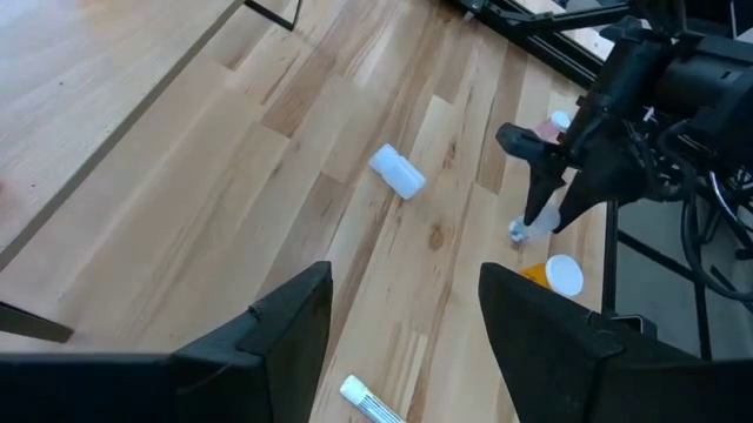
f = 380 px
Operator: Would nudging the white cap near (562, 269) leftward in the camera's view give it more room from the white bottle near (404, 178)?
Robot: No.
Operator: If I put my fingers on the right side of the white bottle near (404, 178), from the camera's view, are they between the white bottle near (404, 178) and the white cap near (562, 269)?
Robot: Yes.
